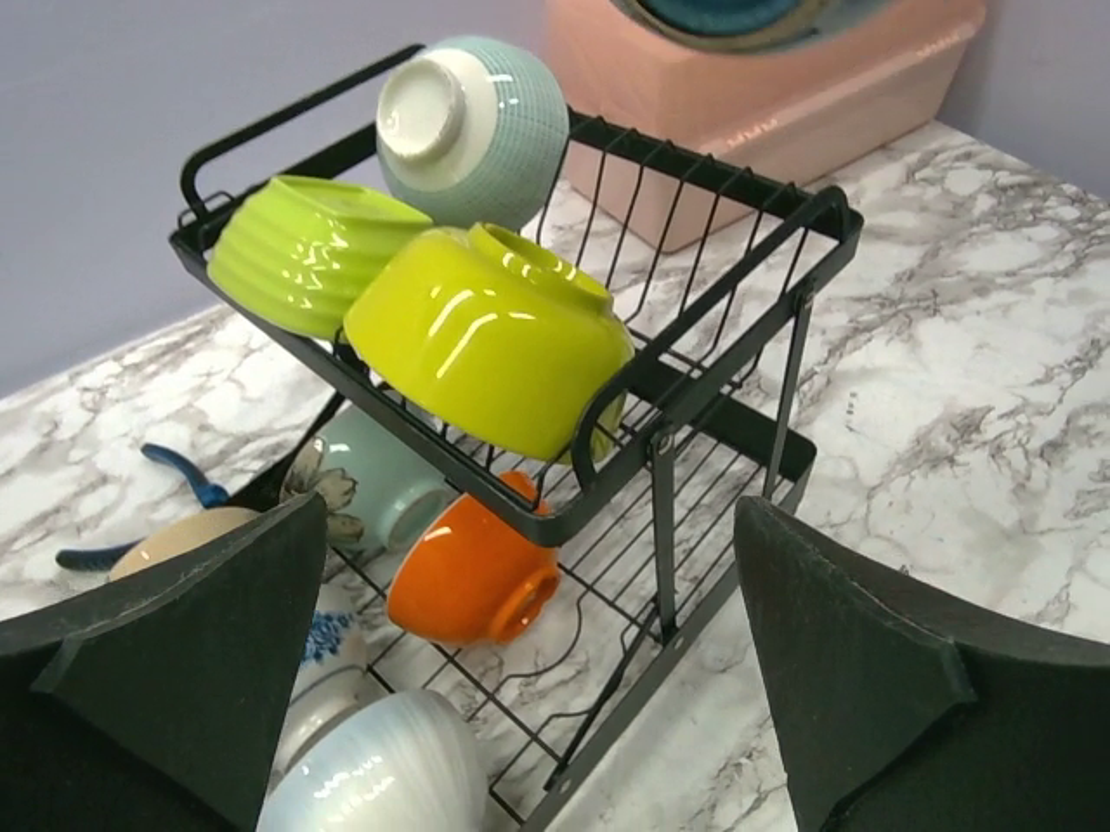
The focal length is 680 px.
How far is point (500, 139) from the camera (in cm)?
33.1
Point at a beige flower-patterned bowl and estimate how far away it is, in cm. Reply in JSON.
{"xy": [384, 494], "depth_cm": 41.7}
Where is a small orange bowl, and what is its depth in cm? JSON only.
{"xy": [476, 581], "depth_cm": 36.1}
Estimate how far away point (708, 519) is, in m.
0.485
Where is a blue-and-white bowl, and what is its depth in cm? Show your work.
Location: (472, 113)
Edge pixels: (376, 126), (566, 137)
Size in the image = sqrt((566 - 376)^2 + (137 - 126)^2) = 190 px
True size: about 9.6 cm
Depth = focal length * true size / size in the image = 680 * 9.6 / 190 = 34.4 cm
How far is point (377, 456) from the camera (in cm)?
41.6
